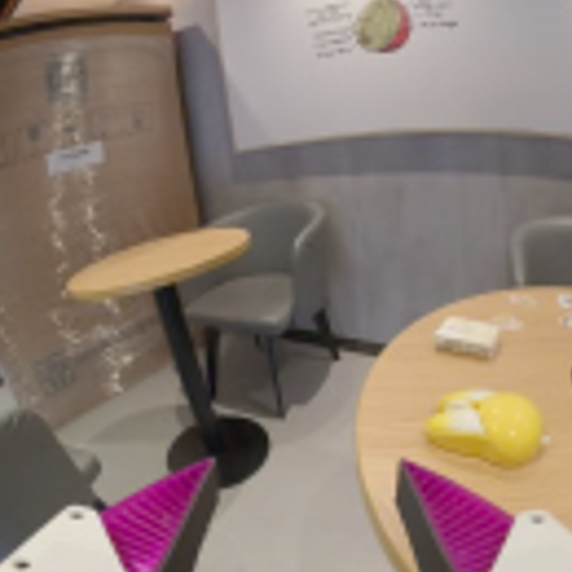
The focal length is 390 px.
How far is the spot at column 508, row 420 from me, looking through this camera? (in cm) 23.0
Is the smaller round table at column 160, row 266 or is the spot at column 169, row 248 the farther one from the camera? spot at column 169, row 248
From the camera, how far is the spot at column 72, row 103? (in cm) 137.7
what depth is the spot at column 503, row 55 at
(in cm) 98.6
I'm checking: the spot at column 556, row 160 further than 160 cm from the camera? nope
